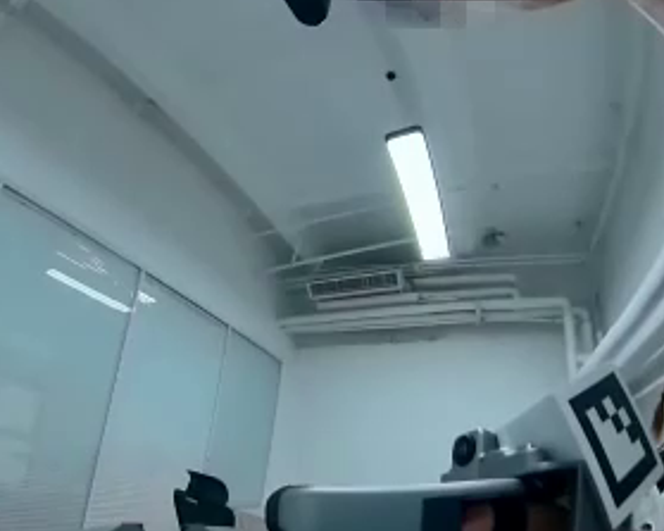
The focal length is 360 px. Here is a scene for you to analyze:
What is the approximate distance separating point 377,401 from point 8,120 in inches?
144.41

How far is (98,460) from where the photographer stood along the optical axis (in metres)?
1.464

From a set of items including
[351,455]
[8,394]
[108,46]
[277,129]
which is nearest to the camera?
[8,394]

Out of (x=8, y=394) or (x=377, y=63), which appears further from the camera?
(x=377, y=63)

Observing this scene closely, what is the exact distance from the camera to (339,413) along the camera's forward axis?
348.8cm

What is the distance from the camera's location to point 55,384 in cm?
133.9

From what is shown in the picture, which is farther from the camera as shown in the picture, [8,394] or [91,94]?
[91,94]

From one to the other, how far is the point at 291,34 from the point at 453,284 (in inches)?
92.59

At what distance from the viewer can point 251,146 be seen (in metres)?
2.615

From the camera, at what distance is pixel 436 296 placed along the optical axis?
11.108ft

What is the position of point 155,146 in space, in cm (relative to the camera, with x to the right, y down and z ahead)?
(-119.7, -93.7, 245.5)

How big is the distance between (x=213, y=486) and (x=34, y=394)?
109.1cm

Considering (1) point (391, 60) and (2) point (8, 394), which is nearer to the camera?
(2) point (8, 394)

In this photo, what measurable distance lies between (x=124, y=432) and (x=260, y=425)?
1675 millimetres

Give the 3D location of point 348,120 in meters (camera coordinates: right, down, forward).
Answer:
(0.144, -0.941, 2.500)

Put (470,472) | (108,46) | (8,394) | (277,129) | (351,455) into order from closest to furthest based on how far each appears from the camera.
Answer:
(470,472) → (8,394) → (108,46) → (277,129) → (351,455)

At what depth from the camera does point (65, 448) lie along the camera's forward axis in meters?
1.292

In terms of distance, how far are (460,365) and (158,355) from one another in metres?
2.839

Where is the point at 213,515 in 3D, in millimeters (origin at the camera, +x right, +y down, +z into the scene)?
(-516, 1285, 1506)

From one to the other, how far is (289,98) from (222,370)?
80.12 inches

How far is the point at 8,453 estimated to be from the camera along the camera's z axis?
3.270 ft

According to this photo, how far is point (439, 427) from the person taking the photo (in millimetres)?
3306

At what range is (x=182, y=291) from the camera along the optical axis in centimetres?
242.5
